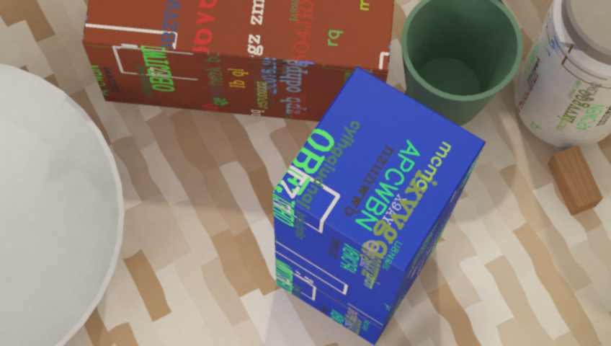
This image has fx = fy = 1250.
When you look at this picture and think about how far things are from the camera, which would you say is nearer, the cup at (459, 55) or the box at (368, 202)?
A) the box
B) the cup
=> A) the box
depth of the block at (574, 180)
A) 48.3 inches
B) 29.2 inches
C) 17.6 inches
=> B) 29.2 inches
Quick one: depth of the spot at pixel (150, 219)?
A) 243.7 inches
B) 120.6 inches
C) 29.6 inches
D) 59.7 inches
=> C) 29.6 inches
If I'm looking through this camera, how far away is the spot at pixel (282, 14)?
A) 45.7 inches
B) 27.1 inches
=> B) 27.1 inches
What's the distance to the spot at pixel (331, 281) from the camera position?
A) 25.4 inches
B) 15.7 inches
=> A) 25.4 inches
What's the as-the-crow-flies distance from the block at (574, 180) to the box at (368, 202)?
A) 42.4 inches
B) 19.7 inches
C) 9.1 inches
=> C) 9.1 inches
